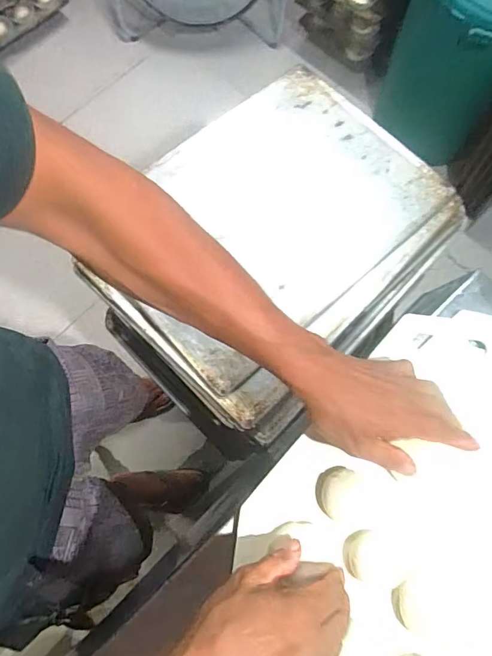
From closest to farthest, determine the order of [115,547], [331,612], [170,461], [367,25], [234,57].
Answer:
[331,612]
[115,547]
[170,461]
[367,25]
[234,57]

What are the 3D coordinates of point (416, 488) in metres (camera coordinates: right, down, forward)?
(0.166, 0.156, 0.410)

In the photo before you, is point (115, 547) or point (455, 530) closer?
point (455, 530)

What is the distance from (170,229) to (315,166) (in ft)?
1.374

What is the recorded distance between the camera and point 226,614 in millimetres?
297

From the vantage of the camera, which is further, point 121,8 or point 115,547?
point 121,8

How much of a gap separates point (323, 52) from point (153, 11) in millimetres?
632

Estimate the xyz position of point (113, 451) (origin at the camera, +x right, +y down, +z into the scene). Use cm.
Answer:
(-37.0, 34.4, 117.8)

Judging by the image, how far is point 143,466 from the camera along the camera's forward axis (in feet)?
3.805

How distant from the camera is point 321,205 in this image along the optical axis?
2.070ft

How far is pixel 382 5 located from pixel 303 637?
5.015 ft

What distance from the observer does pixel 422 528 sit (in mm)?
402

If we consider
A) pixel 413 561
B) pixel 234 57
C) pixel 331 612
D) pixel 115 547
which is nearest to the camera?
pixel 331 612

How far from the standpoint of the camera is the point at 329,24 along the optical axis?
1.399 meters

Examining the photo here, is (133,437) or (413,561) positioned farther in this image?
(133,437)

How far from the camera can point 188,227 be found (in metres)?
0.303

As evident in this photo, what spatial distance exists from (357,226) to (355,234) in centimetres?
1.3

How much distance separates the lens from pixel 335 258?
596 millimetres

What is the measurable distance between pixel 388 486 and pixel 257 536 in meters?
0.133

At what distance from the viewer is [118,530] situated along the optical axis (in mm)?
657

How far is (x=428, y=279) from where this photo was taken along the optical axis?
0.625 m

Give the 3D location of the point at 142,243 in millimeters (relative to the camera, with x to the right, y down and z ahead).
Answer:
(-70, -57, 285)

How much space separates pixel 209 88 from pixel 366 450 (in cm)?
166.2
